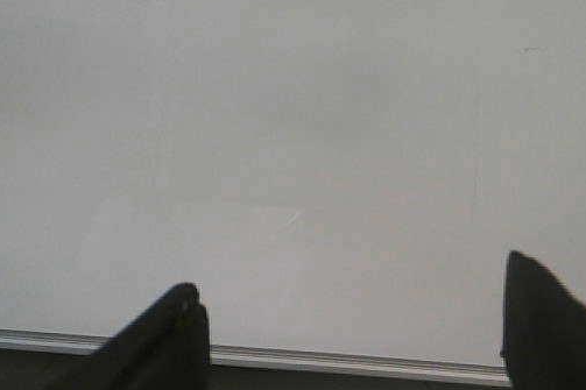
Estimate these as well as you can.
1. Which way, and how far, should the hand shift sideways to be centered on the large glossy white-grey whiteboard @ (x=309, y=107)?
left by 30 mm
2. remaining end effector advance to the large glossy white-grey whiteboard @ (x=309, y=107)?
about 255 mm
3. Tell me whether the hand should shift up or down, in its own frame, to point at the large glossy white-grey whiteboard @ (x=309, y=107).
down
